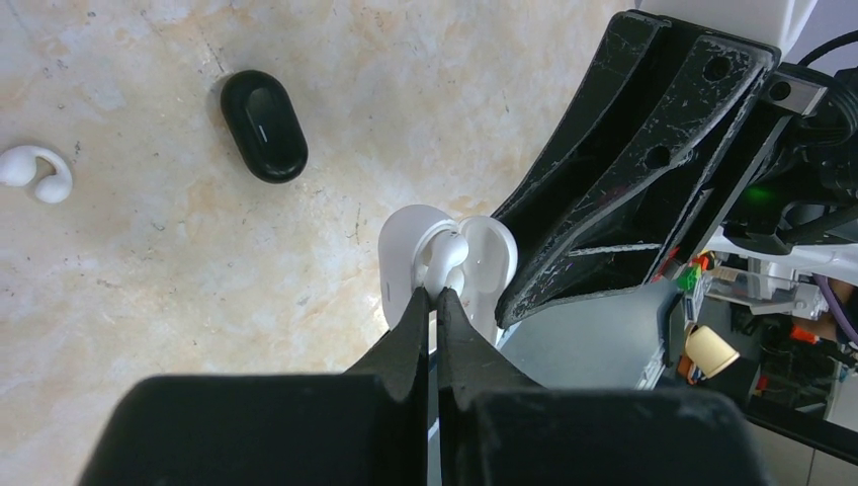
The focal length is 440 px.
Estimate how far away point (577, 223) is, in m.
0.16
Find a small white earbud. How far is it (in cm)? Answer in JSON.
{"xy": [58, 189], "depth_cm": 20.8}
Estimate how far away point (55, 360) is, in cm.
22.5
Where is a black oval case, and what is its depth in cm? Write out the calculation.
Location: (257, 110)
Endpoints: (241, 72), (289, 180)
Span in pixels = √((289 − 241)² + (180 − 72)²) = 118 px
Physical span ≈ 6.6 cm
Depth = focal length × physical span ÷ span in pixels = 440 × 6.6 ÷ 118 = 24.6 cm
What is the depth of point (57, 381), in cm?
22.7
